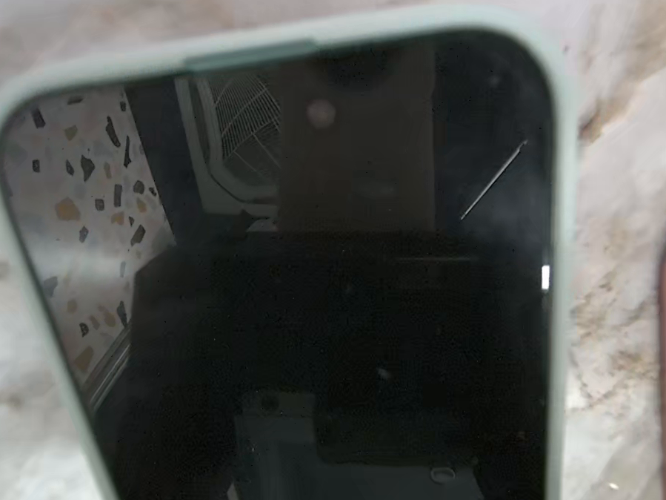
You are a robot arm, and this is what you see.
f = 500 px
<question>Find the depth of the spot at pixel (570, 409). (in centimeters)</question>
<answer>12.8cm from the camera.</answer>
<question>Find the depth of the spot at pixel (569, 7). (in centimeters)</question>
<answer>11.3cm from the camera.</answer>
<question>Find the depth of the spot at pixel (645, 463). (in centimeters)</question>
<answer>13.4cm from the camera.</answer>
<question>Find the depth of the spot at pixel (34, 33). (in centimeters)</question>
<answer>10.3cm from the camera.</answer>
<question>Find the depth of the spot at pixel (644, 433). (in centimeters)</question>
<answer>13.2cm from the camera.</answer>
